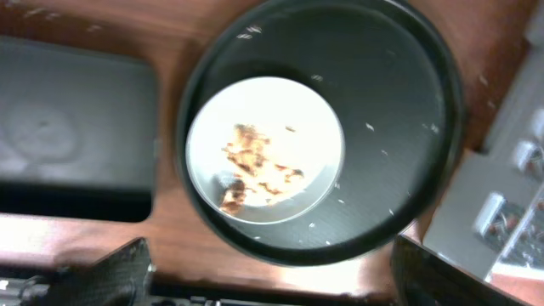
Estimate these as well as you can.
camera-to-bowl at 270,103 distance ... 327 mm
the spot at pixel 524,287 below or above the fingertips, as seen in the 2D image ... below
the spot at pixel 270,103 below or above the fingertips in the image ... above
